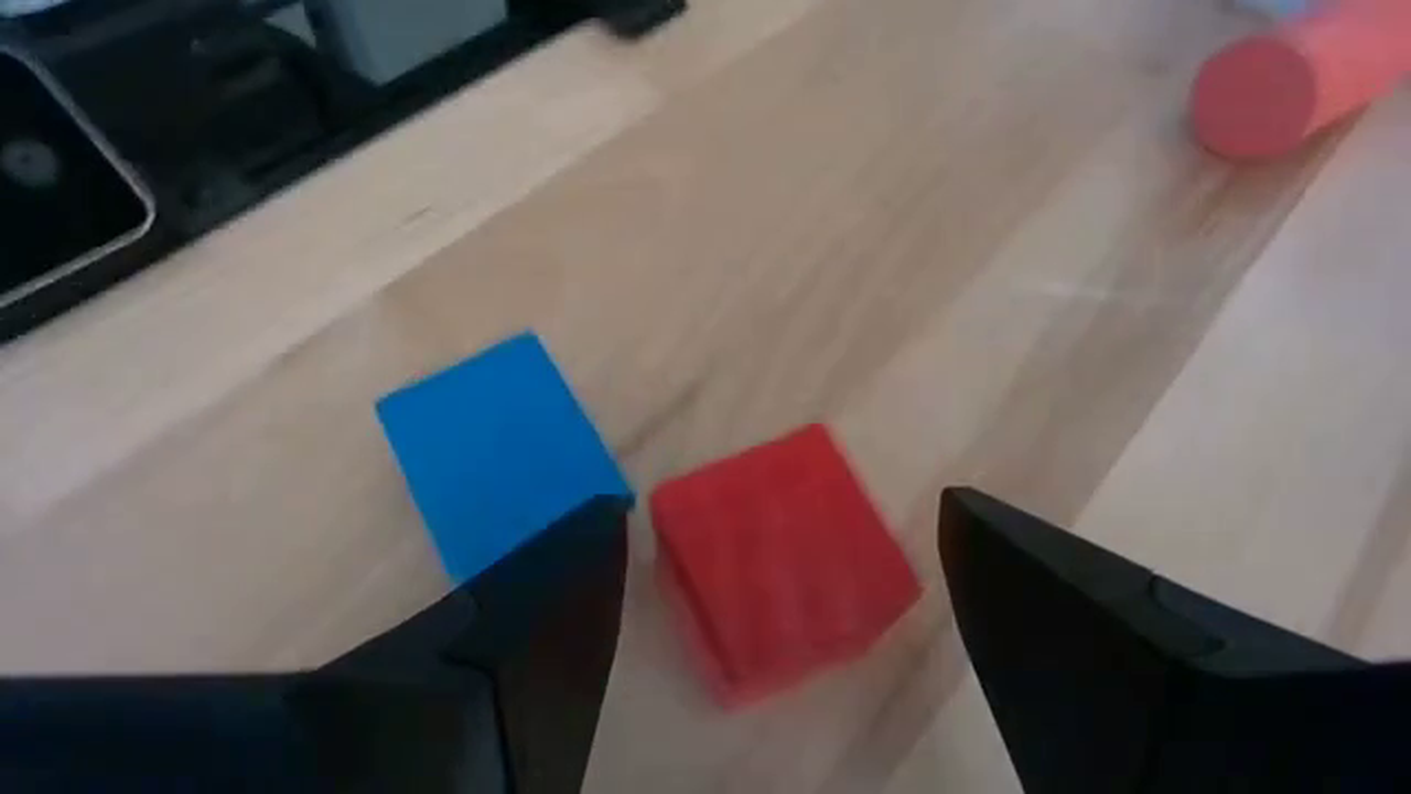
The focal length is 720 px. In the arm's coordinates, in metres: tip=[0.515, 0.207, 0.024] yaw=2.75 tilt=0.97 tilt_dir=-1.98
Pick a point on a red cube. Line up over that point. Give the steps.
Red cube: at (785, 550)
Spot straight below the gripper: (777, 522)
Error right in the image ≈ 0.000 m
Error up in the image ≈ -0.008 m
Image right, in the arm's axes = (cos(yaw), sin(yaw)) = (cos(2.75), sin(2.75)) = (-0.924, 0.382)
Image up, in the arm's axes = (-sin(yaw), cos(yaw)) = (-0.382, -0.924)
Move = error right × image right + error up × image up = 0.000 × (-0.924, 0.382) + (-0.008) × (-0.382, -0.924) = (0.003, 0.007) m
Target = tip + move = (0.515, 0.207) + (0.003, 0.007) = (0.518, 0.214) m
Length of the move = √(0.003² + 0.007²) = 0.008 m
Lined up already (within 0.02 m)? 0.008 < 0.02, so yes
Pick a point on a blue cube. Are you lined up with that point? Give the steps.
Blue cube: at (505, 451)
Spot straight below the gripper: (777, 522)
Error right in the image ≈ -0.043 m
Error up in the image ≈ 0.012 m
Image right, in the arm's axes = (cos(yaw), sin(yaw)) = (cos(2.75), sin(2.75)) = (-0.924, 0.382)
Image up, in the arm's axes = (-sin(yaw), cos(yaw)) = (-0.382, -0.924)
Move = error right × image right + error up × image up = -0.043 × (-0.924, 0.382) + 0.012 × (-0.382, -0.924) = (0.035, -0.028) m
Target = tip + move = (0.515, 0.207) + (0.035, -0.028) = (0.550, 0.179) m
Length of the move = √(0.035² + (-0.028)²) = 0.045 m
Lined up (within 0.02 m)? 0.045 ≥ 0.02, so no
